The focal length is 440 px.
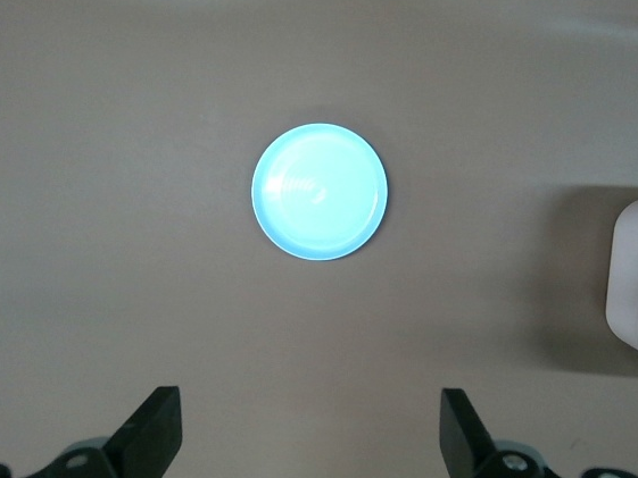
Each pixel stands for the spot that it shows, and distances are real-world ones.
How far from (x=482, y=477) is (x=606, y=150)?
614 mm

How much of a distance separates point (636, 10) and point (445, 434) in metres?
0.670

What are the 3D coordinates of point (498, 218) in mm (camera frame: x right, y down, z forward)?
(246, -28, 592)

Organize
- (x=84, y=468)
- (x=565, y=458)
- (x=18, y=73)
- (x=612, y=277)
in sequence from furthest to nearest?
(x=18, y=73), (x=565, y=458), (x=612, y=277), (x=84, y=468)

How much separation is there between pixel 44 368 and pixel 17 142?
339 millimetres

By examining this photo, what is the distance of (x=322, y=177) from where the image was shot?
24.12 inches

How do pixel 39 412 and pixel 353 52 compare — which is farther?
pixel 39 412

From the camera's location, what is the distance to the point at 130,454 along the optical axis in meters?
0.118

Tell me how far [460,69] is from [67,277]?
2.087 feet

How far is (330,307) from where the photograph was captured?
2.044 ft

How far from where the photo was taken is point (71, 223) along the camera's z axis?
660 mm

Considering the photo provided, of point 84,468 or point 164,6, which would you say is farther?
point 164,6

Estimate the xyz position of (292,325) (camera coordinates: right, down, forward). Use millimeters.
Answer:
(-37, 123, 630)

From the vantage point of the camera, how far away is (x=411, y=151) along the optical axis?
0.602 metres

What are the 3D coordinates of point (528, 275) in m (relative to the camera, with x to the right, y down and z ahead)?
(0.288, 0.050, 0.591)

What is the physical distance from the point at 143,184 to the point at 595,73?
640 millimetres

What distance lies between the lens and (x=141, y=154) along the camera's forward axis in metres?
0.644

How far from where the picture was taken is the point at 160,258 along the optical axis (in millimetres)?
647

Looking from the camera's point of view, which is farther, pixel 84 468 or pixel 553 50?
pixel 553 50

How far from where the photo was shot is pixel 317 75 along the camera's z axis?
612mm

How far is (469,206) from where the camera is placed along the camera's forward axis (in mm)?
596

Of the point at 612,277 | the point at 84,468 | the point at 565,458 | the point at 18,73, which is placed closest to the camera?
the point at 84,468

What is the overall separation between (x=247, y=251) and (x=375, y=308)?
0.199 metres
